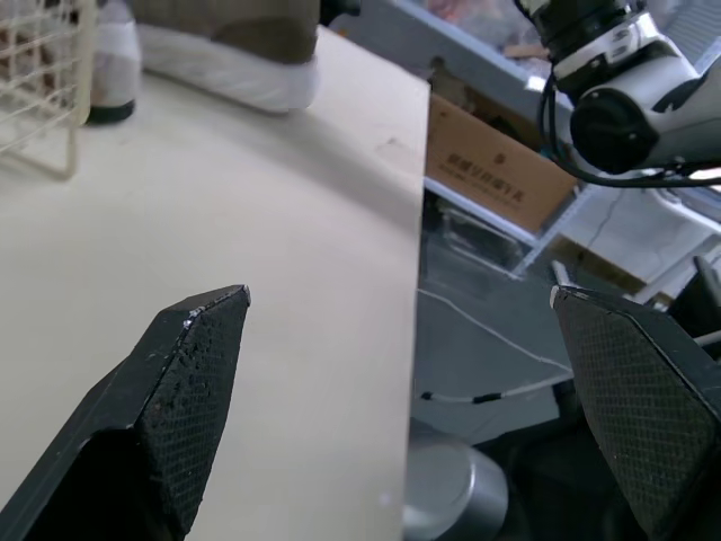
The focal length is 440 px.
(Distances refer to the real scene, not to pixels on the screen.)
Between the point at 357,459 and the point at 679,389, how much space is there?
0.165 meters

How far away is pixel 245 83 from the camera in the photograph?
37.0 cm

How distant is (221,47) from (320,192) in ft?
0.452

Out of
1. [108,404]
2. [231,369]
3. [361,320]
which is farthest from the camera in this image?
[361,320]

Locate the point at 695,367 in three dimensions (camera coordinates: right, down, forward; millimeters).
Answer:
(49, 14, 64)

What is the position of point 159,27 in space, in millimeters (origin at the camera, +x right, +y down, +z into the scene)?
(-151, -179, 327)

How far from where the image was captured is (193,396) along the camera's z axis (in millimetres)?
71

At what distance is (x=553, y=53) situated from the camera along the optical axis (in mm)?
339

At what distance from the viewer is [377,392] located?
0.778 ft

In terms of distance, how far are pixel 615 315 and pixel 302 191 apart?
0.278 meters

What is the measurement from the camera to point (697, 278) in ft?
1.242

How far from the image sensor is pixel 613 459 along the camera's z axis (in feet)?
0.258

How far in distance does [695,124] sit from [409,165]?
240mm

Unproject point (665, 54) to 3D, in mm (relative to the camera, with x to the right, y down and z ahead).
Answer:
(209, -148, 304)

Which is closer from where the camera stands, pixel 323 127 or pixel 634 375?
pixel 634 375

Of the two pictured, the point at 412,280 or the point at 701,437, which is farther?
the point at 412,280

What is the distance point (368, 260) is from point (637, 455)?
0.246 m

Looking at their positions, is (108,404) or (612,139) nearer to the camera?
(108,404)

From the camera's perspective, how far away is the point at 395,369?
254 mm

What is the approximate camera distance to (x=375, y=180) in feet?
1.303

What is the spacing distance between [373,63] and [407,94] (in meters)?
0.077

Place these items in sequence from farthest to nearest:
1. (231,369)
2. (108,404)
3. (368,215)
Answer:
(368,215)
(231,369)
(108,404)

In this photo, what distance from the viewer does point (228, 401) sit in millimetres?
86
